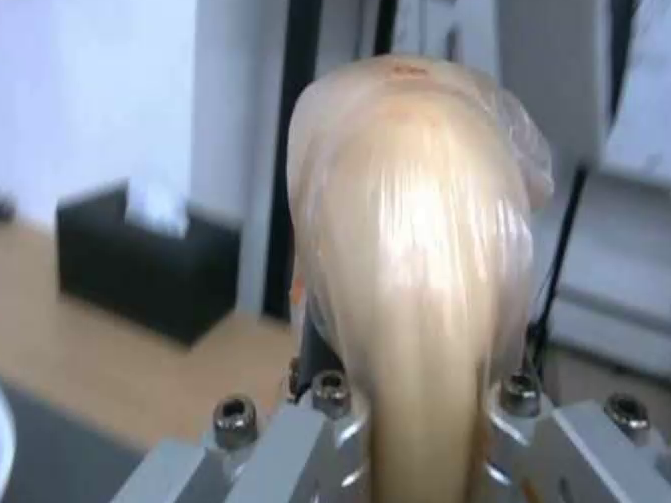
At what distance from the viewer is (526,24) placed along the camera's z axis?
1.502 metres

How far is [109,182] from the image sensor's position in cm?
74.1

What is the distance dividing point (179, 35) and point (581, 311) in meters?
2.526

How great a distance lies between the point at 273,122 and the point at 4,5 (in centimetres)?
41.3

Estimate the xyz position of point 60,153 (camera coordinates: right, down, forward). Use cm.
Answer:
(-42.1, -11.2, 76.0)

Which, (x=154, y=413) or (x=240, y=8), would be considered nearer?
(x=154, y=413)

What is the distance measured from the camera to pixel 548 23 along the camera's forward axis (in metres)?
1.412

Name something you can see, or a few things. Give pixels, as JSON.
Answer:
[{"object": "baggie", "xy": [418, 259]}]

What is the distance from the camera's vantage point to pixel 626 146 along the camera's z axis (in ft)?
7.297

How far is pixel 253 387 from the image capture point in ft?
1.863

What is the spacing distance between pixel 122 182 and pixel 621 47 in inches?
53.49

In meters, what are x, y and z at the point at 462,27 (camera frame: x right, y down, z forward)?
(0.662, -0.879, 2.545)

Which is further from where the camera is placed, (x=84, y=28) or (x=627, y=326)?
(x=627, y=326)

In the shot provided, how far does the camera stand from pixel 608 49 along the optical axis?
128.4 cm

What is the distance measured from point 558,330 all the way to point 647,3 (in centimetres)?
127.8

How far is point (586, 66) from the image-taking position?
1.327 metres

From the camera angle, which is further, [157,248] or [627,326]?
[627,326]

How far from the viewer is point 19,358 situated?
0.539 metres
